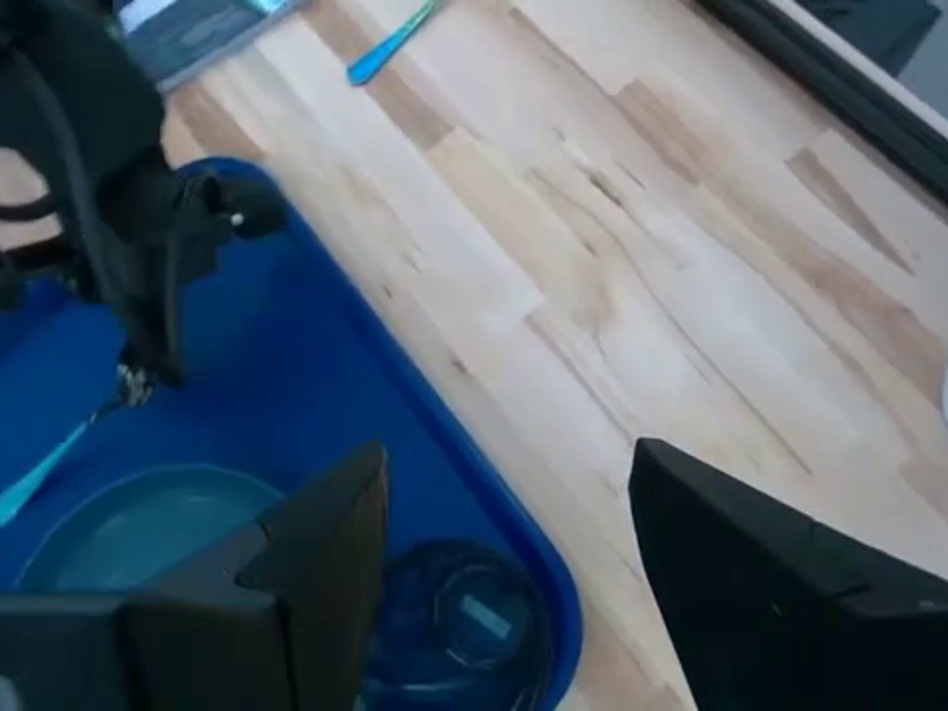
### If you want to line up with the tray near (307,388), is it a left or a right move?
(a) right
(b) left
(b)

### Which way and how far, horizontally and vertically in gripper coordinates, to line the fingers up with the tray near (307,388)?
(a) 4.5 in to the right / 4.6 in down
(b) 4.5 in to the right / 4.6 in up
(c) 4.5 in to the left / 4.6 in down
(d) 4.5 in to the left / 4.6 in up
(c)

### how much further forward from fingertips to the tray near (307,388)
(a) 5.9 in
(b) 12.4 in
(b)

